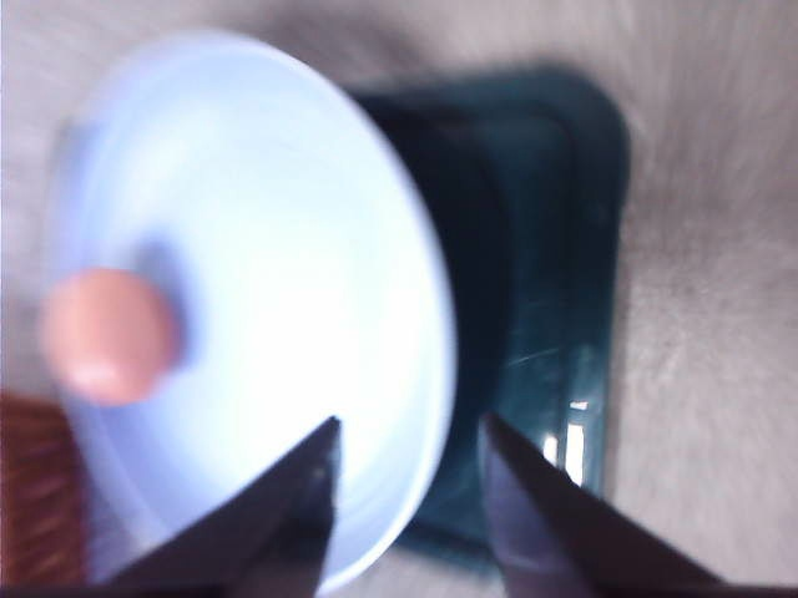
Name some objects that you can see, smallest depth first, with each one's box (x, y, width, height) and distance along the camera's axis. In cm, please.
1. dark green tray: [355, 67, 273, 497], 17.0 cm
2. orange ball: [40, 268, 137, 138], 22.0 cm
3. brown woven basket: [0, 392, 86, 194], 28.7 cm

